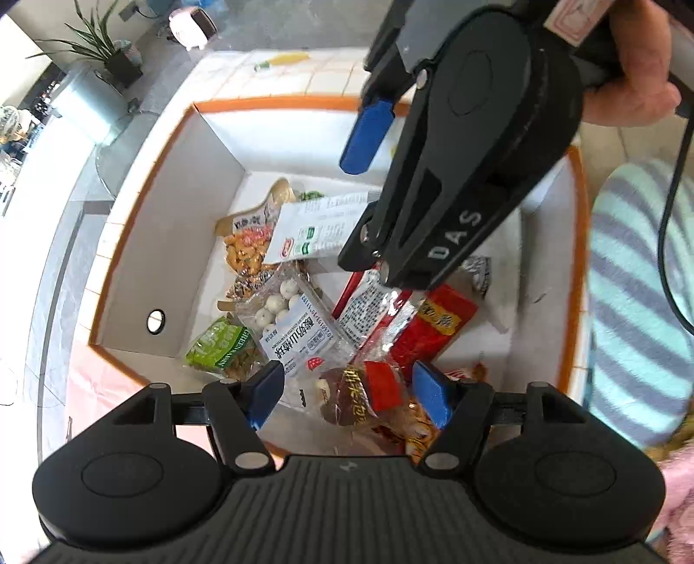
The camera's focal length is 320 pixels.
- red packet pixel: (434, 326)
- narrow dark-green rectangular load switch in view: no
